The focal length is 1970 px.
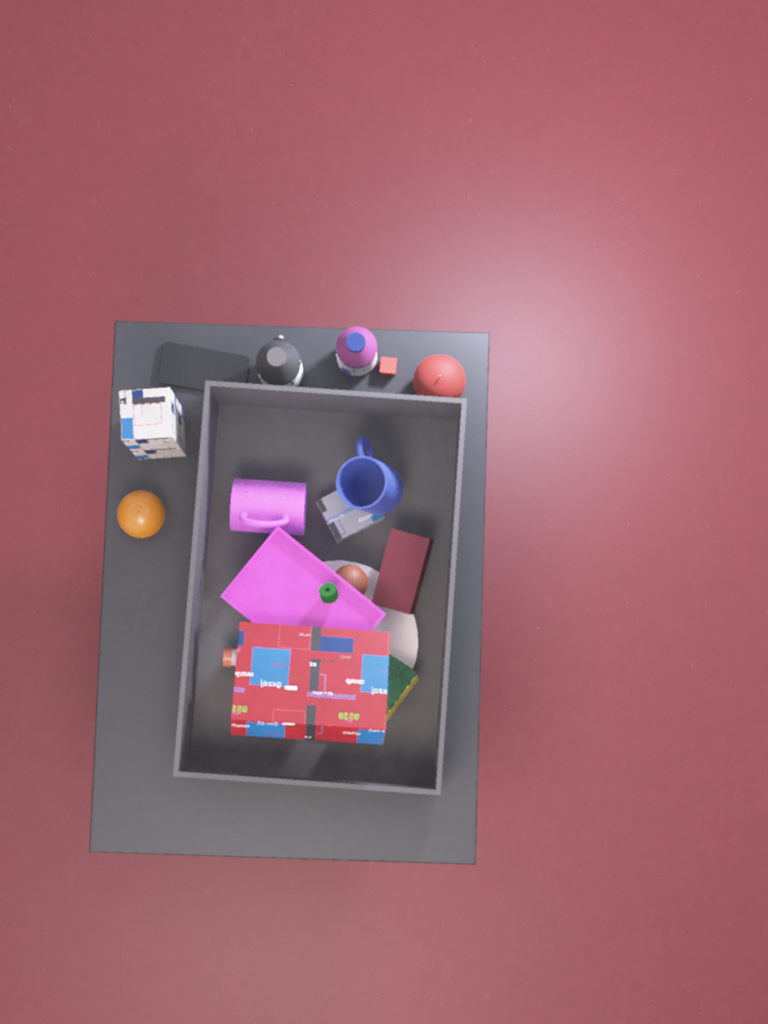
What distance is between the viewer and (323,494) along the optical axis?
10.336 feet

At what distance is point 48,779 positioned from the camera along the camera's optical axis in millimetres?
3730

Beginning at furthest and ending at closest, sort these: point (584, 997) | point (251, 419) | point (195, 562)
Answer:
point (584, 997) → point (251, 419) → point (195, 562)

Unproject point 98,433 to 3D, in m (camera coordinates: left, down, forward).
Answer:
(0.552, -0.152, 3.805)

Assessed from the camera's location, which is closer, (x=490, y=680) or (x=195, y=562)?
(x=195, y=562)

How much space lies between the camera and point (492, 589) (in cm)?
377.2

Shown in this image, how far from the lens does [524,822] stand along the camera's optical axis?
12.211ft

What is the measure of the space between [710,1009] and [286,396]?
1489 millimetres

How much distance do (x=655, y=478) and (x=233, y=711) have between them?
47.91 inches

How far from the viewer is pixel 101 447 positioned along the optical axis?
12.475ft

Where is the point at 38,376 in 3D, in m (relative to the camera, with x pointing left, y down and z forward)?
(0.670, -0.263, 3.818)

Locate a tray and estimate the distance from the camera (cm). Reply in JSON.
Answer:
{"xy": [294, 589], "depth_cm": 302.1}

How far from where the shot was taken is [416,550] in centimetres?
307.3

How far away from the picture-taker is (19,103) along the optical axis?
12.729ft

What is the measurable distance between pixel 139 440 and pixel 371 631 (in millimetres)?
454

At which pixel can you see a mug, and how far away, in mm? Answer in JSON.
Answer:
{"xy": [268, 506], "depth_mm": 3065}

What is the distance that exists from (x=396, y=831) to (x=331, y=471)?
22.83 inches

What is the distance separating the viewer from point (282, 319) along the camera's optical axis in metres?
3.831

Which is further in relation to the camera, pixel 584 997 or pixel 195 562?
pixel 584 997
